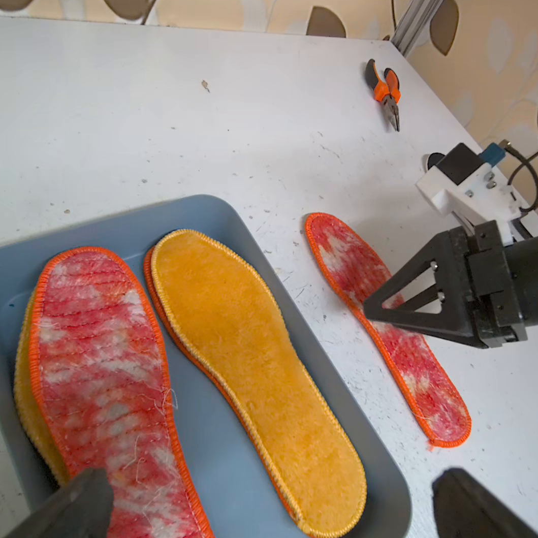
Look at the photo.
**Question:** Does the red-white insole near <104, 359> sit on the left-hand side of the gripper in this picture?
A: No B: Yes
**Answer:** B

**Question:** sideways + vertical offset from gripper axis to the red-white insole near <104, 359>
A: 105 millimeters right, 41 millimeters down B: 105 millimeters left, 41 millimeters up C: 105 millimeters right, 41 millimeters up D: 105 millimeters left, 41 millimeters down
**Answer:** D

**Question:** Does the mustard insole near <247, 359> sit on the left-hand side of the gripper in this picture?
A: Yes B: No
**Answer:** A

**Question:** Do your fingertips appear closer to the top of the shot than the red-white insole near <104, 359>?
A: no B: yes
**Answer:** A

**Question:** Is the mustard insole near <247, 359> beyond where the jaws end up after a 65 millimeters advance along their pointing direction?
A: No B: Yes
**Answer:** B

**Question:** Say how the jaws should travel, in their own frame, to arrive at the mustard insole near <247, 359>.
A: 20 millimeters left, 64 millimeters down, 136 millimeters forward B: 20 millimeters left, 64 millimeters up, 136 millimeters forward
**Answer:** A

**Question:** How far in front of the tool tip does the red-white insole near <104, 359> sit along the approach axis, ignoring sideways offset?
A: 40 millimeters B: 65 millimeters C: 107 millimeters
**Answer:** C

